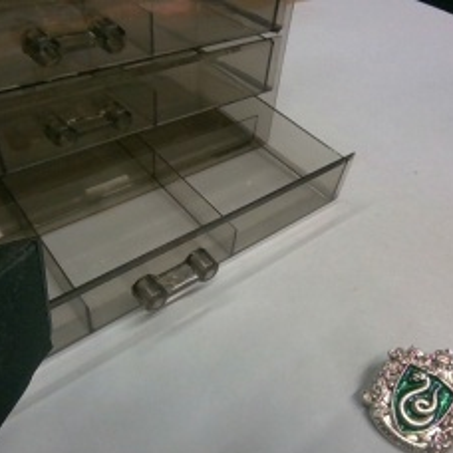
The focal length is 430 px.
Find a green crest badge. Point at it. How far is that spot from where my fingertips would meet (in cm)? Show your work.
Where the fingertips would meet: at (255, 267), depth ≈ 11.4 cm
Green crest badge: at (418, 400), depth ≈ 15.3 cm
Ahead = object depth - fingertip depth = 15.3 - 11.4 = 3.9 cm
Right of the fingertips ≈ 6.1 cm
Down from the fingertips ≈ 5.0 cm
Straight-line distance = √(ahead² + right² + down²) = √(3.9² + 6.1² + 5.0²) = 8.8 cm
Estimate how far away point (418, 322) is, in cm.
18.8
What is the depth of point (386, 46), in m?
0.406
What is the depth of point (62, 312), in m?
0.151
